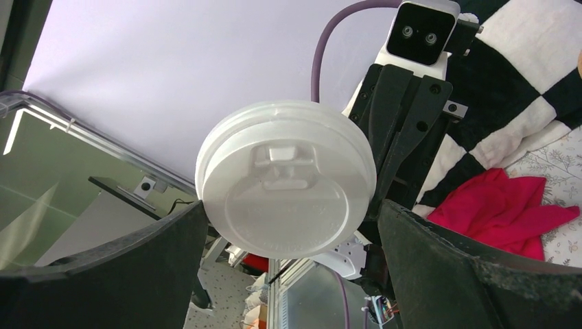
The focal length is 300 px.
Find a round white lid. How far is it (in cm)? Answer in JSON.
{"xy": [285, 178], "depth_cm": 12.7}
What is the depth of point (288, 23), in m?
0.656
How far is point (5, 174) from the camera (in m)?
2.630
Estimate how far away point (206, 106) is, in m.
0.751
